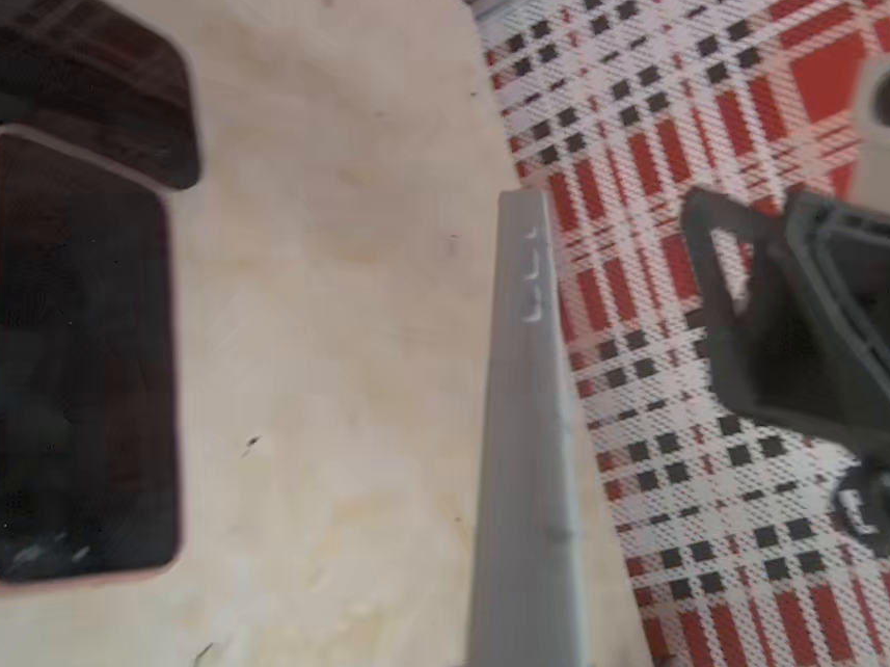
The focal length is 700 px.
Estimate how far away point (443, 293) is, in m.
0.53
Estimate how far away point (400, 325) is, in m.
0.46
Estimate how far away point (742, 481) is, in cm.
72.0
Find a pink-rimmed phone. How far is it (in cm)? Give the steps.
Position in the image: (63, 462)
Endpoints: (65, 143), (65, 582)
Apparent size = 582 - 143 = 439 px
Physical size ≈ 14.7 cm
Depth = focal length × physical size / apparent size = 700 × 14.7 / 439 = 23.4 cm
